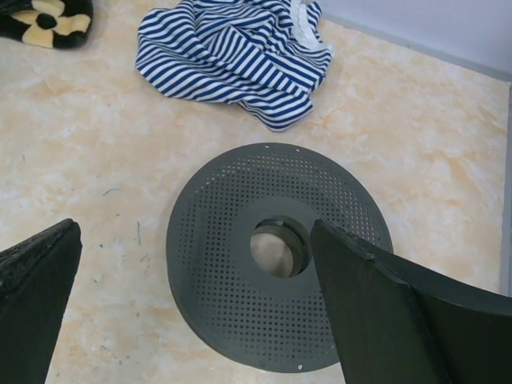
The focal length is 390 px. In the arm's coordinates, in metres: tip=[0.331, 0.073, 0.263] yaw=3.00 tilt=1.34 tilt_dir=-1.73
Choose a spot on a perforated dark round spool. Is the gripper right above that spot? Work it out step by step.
Perforated dark round spool: pixel (251, 311)
Going straight down, the gripper lands at: (182, 302)
Gap right in the image ≈ 0.056 m
Gap up in the image ≈ -0.005 m
Image right, in the arm's axes = (cos(yaw), sin(yaw)) = (cos(3.00), sin(3.00)) = (-0.990, 0.141)
Image up, in the arm's axes = (-sin(yaw), cos(yaw)) = (-0.141, -0.990)
Move = gap right · image right + gap up · image up = 0.056 · (-0.990, 0.141) + (-0.005) · (-0.141, -0.990) = (-0.055, 0.013) m
Goal = tip + move = (0.331, 0.073) + (-0.055, 0.013) = (0.276, 0.086) m
Distance to move = √((-0.055)² + 0.013²) = 0.057 m
Lined up (within 0.02 m)? 0.057 ≥ 0.02, so no
